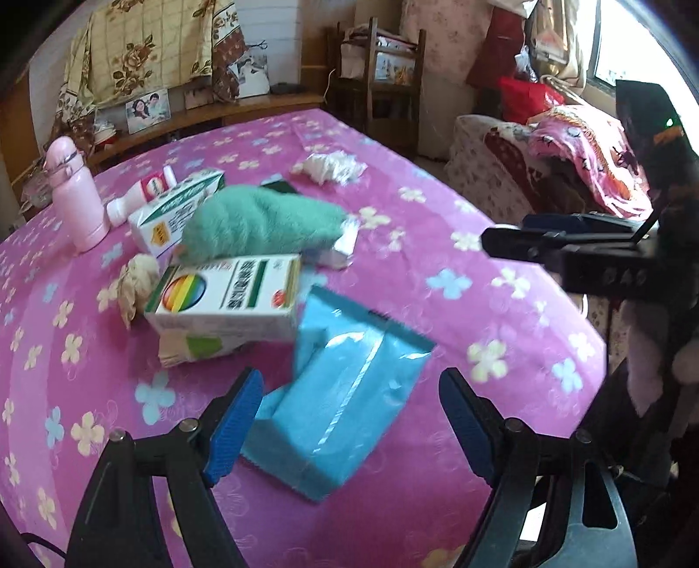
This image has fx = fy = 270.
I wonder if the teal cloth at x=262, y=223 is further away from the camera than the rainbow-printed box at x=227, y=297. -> yes
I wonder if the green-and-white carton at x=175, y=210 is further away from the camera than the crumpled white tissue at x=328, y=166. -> no
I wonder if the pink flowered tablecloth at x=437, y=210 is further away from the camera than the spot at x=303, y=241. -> yes
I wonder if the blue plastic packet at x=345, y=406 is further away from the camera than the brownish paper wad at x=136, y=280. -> no
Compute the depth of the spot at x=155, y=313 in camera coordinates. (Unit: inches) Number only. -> 5.3
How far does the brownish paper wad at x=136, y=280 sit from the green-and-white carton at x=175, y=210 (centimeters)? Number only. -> 9.8
